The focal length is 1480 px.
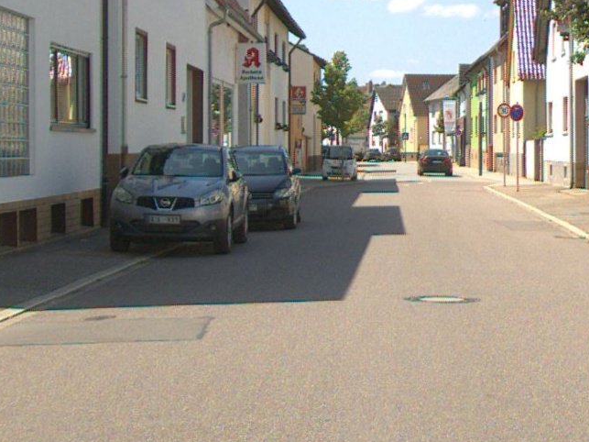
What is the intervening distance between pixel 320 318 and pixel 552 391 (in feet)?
14.0

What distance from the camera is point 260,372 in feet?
33.1

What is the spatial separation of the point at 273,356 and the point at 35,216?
41.8 ft

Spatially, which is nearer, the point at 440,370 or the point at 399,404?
the point at 399,404

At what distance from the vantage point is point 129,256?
2166 cm

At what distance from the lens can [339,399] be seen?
29.7ft

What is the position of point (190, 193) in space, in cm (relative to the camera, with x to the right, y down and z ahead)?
(-152, -38, 2208)

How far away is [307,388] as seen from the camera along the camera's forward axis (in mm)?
9411

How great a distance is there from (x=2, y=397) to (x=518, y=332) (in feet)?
14.6

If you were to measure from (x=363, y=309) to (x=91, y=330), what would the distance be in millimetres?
2494

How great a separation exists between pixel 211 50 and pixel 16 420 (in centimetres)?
3295

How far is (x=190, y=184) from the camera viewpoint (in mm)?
22464

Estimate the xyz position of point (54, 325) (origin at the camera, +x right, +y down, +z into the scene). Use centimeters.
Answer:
(-210, 87, 1350)

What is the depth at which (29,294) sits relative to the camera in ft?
53.6

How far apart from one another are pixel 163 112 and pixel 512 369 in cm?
2339

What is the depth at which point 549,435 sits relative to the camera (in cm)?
779

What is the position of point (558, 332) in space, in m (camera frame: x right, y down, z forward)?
(2.17, 0.88, 12.12)

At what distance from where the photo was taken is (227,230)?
73.9 feet

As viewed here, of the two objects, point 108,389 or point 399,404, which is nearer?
point 399,404

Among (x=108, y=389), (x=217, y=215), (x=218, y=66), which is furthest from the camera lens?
(x=218, y=66)

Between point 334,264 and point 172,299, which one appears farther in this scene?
point 334,264

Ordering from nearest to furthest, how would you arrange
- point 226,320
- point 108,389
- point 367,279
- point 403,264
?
point 108,389 < point 226,320 < point 367,279 < point 403,264

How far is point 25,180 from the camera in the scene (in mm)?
22154
